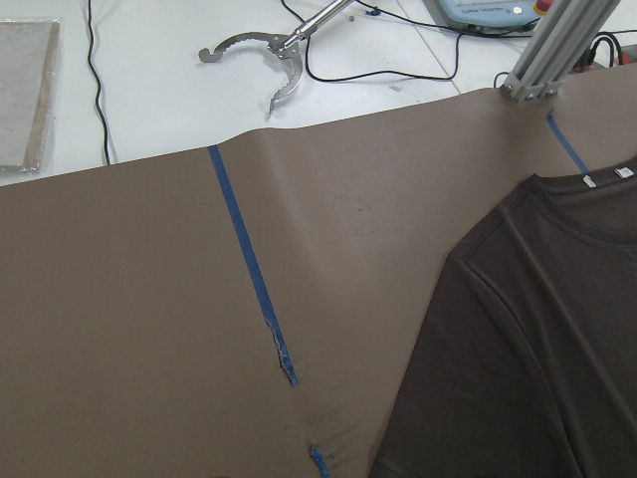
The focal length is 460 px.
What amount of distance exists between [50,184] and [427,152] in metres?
0.384

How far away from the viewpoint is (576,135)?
556mm

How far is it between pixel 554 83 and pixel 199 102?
0.459 metres

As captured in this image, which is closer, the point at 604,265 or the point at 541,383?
the point at 541,383

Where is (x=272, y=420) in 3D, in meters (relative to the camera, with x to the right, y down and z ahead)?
(-0.036, 0.139, 0.361)

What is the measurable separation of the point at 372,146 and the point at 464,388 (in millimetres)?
264

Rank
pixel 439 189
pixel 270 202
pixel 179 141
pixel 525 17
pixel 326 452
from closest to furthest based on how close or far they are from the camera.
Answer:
pixel 326 452 → pixel 270 202 → pixel 439 189 → pixel 179 141 → pixel 525 17

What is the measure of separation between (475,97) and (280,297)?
35.4cm

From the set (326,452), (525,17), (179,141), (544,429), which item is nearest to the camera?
(326,452)

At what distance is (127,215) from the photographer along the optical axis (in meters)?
0.429

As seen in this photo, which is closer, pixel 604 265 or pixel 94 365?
pixel 94 365

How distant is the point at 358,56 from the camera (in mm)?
735

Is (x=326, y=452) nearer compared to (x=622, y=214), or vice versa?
(x=326, y=452)

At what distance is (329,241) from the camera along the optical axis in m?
0.444

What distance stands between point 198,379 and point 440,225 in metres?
0.272

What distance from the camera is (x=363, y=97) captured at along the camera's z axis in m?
0.693

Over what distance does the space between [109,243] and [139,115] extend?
0.273m

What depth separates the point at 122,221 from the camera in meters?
0.426

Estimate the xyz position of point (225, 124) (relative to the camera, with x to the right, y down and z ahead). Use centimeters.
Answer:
(-12.7, -15.9, 63.1)

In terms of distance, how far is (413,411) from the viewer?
14.86 inches

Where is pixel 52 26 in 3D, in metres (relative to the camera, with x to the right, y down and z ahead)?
(-0.388, -0.313, 0.669)

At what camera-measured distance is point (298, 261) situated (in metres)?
0.429

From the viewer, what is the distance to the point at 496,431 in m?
0.378
